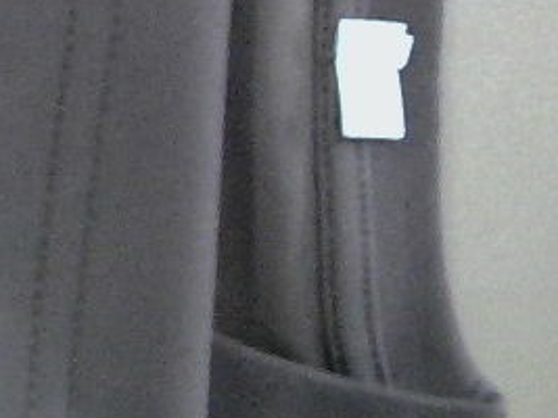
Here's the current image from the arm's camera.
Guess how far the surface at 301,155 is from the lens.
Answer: 15.9 centimeters
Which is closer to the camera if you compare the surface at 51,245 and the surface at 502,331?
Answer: The surface at 51,245
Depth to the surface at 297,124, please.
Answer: 15.9 centimeters
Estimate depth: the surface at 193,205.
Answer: 14.9 centimeters
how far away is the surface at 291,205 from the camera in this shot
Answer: 16.0 centimeters
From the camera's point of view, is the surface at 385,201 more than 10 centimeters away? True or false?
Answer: True
